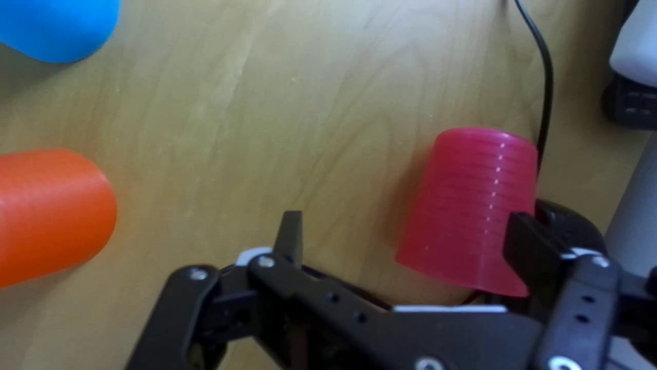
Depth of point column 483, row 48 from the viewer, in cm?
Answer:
around 25.4 centimetres
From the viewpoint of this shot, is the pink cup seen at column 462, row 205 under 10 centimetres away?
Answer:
no
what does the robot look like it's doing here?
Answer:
It looks like it's moving in to grasp one of the plastic cups on the table.
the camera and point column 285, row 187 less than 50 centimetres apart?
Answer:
yes
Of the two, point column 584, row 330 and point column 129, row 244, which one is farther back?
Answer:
point column 129, row 244
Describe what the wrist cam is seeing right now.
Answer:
A black gripper is at the bottom of the frame over a light wood-grain surface, with a reddish-pink tapered cup upside down by its right finger. An orange cup and a blue cup are partly cut off at the left edge. A thin black cable runs behind the pink cup, and there are some white and black items at the right edge.
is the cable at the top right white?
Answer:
No, it's black.
